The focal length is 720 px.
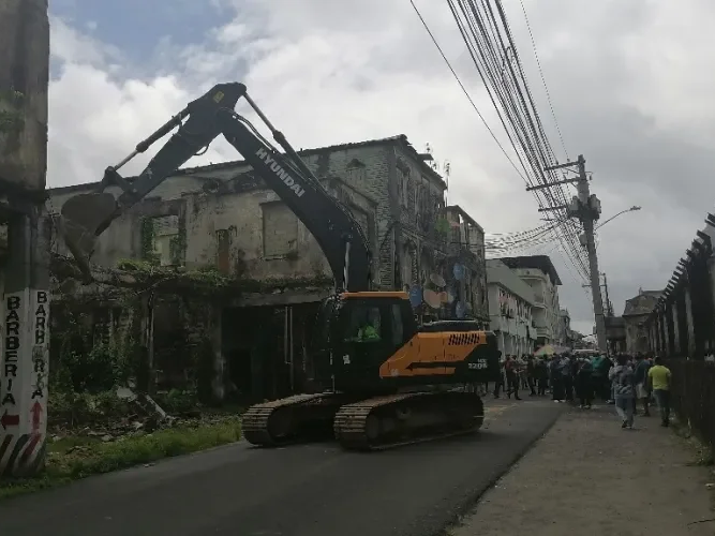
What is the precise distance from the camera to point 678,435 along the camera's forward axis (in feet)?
43.3

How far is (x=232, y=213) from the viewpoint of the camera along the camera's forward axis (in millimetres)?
26125

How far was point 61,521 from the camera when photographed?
7.24 meters

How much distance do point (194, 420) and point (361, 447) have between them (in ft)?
25.3

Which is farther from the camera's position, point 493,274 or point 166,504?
point 493,274

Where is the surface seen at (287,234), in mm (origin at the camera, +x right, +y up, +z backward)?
(-2454, 1190, -25205)

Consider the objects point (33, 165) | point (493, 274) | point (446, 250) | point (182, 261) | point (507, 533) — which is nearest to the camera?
point (507, 533)

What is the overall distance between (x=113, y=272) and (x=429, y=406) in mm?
10135

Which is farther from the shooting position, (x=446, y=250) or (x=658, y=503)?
(x=446, y=250)

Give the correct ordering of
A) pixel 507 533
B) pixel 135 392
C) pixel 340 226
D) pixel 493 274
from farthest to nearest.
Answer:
pixel 493 274 → pixel 135 392 → pixel 340 226 → pixel 507 533

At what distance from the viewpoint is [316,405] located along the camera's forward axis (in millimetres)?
12912

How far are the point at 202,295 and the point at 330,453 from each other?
12.1 m

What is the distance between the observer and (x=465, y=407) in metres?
14.1

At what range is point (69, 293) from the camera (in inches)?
831

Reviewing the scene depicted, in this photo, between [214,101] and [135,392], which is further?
[135,392]

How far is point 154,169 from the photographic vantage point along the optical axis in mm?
14951

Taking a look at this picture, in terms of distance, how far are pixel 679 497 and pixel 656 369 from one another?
25.2ft

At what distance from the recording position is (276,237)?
2540 centimetres

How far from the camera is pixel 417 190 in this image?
30561mm

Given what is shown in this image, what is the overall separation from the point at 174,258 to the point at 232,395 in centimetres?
656

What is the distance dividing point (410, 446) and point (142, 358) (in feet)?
34.2

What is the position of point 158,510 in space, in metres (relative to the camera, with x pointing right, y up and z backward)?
(-2.09, -2.54, -7.50)

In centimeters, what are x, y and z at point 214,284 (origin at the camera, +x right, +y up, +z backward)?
(-444, -52, -2231)
